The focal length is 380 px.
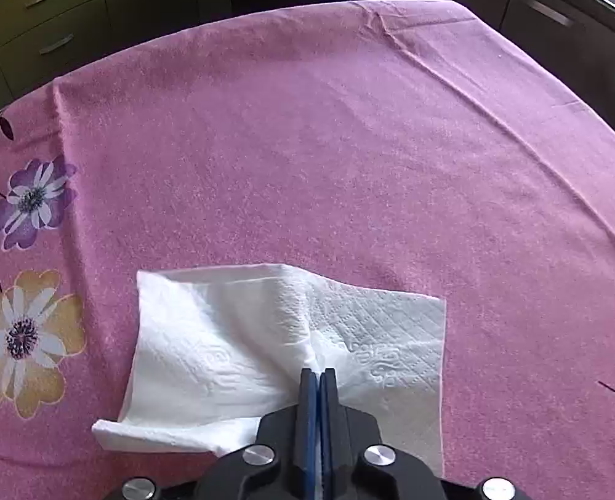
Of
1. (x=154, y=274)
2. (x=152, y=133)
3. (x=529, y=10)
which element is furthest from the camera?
(x=529, y=10)

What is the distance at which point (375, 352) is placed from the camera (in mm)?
134

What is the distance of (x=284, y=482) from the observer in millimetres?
71

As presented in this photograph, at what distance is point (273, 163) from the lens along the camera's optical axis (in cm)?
19.2

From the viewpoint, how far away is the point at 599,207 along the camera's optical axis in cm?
19.3

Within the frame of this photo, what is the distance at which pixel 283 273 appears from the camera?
5.86 inches

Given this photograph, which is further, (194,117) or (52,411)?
(194,117)

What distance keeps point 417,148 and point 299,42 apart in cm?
13.4

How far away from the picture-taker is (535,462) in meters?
0.110

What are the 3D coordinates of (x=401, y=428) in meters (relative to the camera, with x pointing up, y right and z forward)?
(-0.062, 0.033, 0.118)

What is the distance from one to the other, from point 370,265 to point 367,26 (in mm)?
234

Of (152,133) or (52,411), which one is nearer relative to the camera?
(52,411)

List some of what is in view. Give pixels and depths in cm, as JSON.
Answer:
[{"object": "pink flowered tablecloth", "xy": [350, 162], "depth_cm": 19.5}, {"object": "white paper napkin", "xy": [258, 353], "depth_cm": 13.2}]

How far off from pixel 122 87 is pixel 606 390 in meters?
0.328

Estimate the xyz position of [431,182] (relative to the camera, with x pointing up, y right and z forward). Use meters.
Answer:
(0.036, 0.065, 0.190)

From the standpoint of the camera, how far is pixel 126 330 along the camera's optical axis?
137mm

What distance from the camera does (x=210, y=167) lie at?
18.9cm

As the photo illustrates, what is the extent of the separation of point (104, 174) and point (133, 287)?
80 mm
